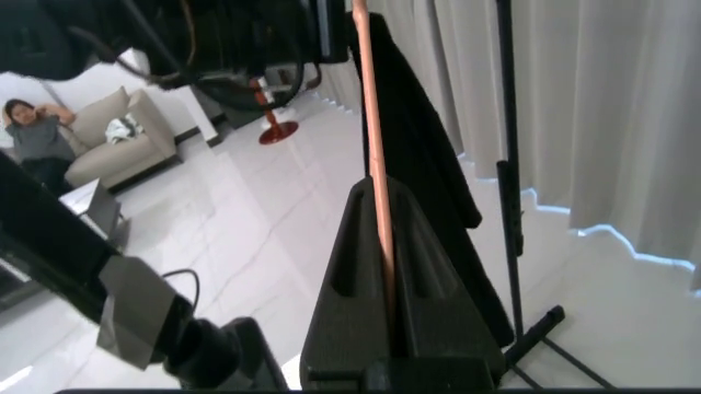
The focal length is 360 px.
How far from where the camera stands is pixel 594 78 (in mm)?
1071

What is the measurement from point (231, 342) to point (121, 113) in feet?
10.921

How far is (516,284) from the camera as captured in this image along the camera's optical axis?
0.971 meters

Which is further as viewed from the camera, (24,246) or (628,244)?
(628,244)

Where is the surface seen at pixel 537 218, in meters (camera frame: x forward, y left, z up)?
(1.537, -0.824, -0.091)

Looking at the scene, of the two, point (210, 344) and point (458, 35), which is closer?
point (210, 344)

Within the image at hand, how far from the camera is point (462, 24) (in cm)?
142.4

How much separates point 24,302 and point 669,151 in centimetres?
385.2

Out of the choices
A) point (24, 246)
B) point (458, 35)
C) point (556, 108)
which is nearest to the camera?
point (24, 246)

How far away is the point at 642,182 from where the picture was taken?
3.680 feet

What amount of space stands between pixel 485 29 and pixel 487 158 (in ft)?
2.080

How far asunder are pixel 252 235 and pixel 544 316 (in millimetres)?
1569

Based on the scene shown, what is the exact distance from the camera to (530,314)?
123.5 cm

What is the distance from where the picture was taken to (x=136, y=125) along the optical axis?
2969 mm

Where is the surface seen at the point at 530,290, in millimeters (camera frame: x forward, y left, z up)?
(1302, -675, -344)

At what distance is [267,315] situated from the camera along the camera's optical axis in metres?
1.593

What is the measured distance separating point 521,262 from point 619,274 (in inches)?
12.37

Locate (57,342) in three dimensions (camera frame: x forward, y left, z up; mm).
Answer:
(2068, 1713, -854)

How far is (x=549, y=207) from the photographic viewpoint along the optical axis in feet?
5.076

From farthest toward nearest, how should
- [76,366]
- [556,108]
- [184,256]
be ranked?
[184,256] → [76,366] → [556,108]

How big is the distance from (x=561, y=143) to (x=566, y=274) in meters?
0.487

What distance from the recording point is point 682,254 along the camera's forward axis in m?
1.139

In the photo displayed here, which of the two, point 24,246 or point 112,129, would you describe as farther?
point 112,129
